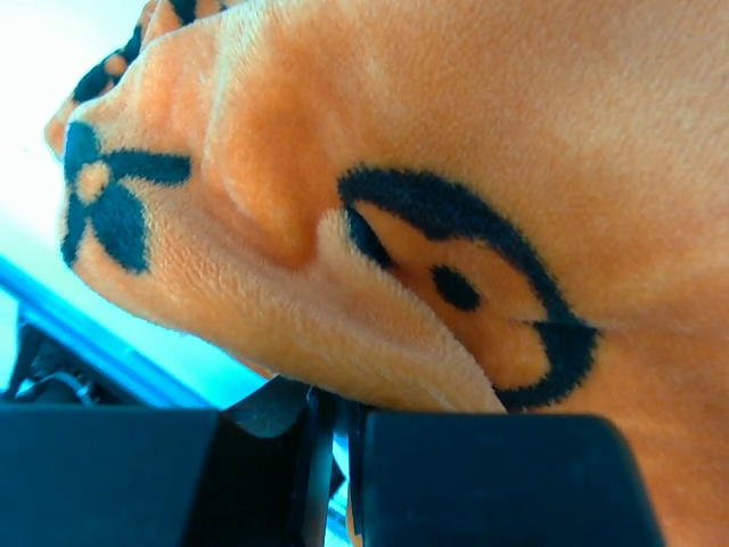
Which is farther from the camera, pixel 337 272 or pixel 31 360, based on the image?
pixel 31 360

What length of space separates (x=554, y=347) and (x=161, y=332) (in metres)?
0.417

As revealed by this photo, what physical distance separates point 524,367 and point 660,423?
0.030m

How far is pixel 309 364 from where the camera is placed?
0.081m

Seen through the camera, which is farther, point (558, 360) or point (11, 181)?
point (11, 181)

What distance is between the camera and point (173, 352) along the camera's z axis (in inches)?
17.18

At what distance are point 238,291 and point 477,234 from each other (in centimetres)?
4.8

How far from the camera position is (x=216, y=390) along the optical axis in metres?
0.431

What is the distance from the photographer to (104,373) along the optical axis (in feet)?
1.579

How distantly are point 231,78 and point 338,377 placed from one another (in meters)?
0.064

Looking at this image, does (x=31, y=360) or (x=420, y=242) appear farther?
(x=31, y=360)

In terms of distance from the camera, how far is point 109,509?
0.097 ft

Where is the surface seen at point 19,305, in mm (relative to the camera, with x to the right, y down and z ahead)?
(-395, 29, 505)

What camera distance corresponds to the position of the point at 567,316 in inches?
3.58

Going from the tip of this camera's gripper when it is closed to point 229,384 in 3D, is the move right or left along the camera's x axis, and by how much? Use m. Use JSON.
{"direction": "left", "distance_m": 0.122}

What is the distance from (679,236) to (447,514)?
0.071m

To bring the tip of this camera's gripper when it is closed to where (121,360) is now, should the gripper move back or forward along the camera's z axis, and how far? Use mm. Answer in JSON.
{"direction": "forward", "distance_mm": 321}

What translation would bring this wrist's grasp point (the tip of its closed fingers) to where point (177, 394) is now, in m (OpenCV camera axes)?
(-0.184, 0.099, 0.300)

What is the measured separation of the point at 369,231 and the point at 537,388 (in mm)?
50

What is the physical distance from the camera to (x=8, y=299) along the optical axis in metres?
0.510

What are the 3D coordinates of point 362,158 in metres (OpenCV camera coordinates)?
(0.000, -0.025, 0.091)

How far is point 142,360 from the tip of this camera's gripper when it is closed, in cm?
38.7

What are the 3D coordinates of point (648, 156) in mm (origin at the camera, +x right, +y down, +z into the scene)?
(48, -21, 75)

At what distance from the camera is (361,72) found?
85 mm

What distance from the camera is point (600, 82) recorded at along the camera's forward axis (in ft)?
0.243
